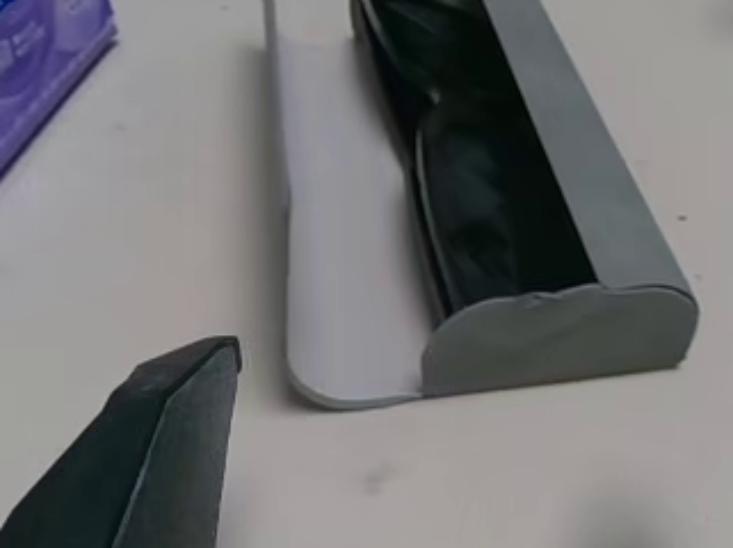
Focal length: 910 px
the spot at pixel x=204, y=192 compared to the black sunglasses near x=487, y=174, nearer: the black sunglasses near x=487, y=174
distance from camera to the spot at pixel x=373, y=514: 16.6 centimeters
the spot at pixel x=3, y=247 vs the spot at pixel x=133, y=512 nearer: the spot at pixel x=133, y=512
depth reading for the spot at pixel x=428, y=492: 16.9 centimeters
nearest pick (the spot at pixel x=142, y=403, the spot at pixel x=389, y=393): the spot at pixel x=142, y=403
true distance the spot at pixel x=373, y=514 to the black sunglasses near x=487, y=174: 8.1 centimeters
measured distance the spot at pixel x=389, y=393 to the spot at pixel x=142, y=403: 8.8 centimeters
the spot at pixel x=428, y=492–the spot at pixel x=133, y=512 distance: 9.1 centimeters
